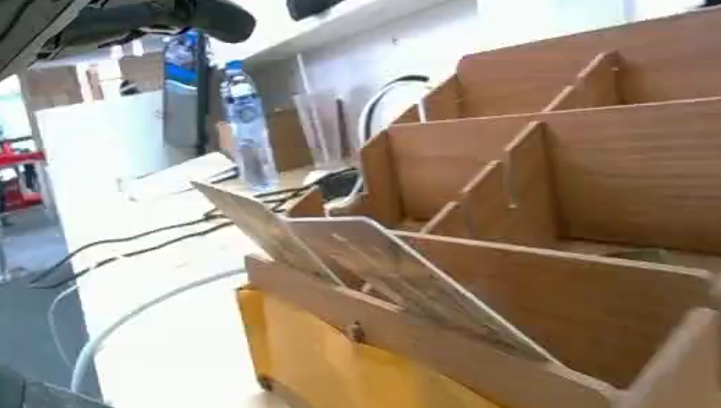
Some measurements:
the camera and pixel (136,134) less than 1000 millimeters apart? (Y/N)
N
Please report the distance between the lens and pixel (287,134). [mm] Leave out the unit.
1121
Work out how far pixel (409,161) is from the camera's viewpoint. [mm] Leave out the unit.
310
